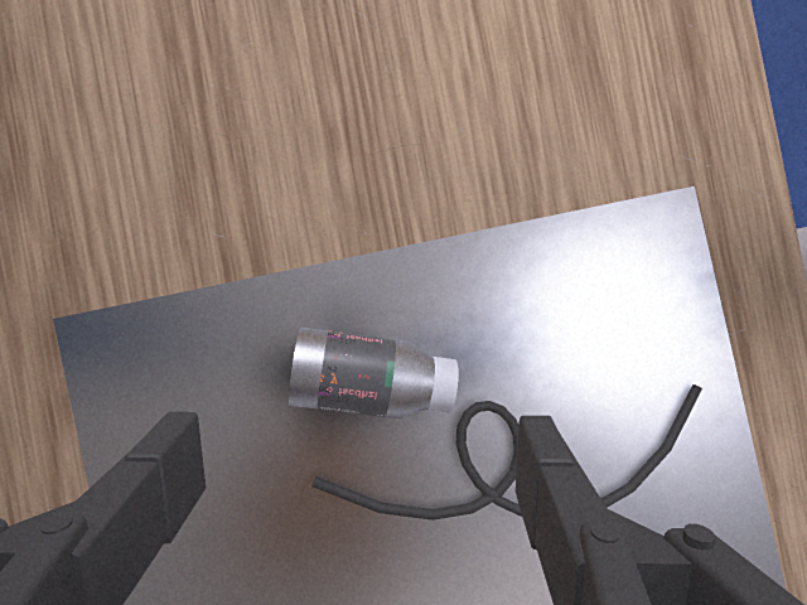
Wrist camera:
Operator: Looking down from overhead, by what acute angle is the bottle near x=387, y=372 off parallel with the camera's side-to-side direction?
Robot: ~8°
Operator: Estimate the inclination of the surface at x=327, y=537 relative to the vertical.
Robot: ~90°
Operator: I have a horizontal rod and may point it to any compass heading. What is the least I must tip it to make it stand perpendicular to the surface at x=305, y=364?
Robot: ~82°
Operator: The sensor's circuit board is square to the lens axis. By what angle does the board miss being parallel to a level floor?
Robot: ~6°
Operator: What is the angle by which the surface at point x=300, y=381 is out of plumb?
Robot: ~75°
